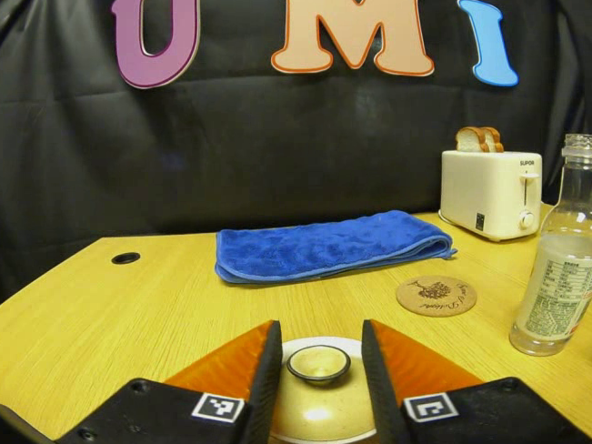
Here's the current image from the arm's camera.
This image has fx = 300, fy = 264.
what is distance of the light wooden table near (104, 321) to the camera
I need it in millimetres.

Approximately 256 millimetres.

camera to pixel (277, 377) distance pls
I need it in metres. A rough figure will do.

Approximately 0.12 metres.

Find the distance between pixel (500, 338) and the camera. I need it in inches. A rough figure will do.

Approximately 7 inches.

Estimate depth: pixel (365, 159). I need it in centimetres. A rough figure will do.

Approximately 56 centimetres.

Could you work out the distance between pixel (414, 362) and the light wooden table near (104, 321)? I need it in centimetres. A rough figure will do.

Approximately 31 centimetres.

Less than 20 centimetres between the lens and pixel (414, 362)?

Yes.

